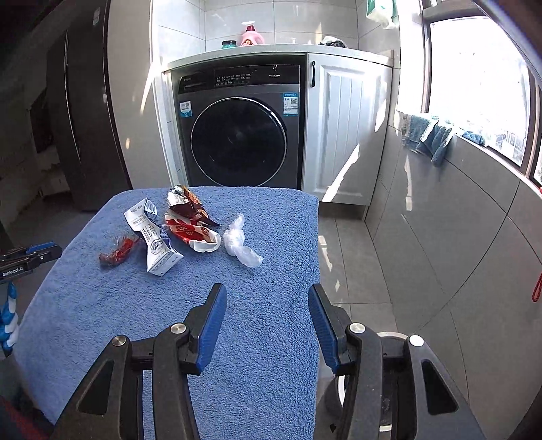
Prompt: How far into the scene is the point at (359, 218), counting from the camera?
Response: The depth is 1.215 m.

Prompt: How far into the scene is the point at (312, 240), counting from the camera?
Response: The depth is 0.360 m.

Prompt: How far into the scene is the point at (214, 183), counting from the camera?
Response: The depth is 1.088 m.

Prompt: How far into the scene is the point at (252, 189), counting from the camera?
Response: The depth is 0.496 m.

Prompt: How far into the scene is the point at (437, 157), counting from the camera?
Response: The depth is 0.430 m.

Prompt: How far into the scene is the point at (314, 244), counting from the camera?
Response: The depth is 0.360 m.

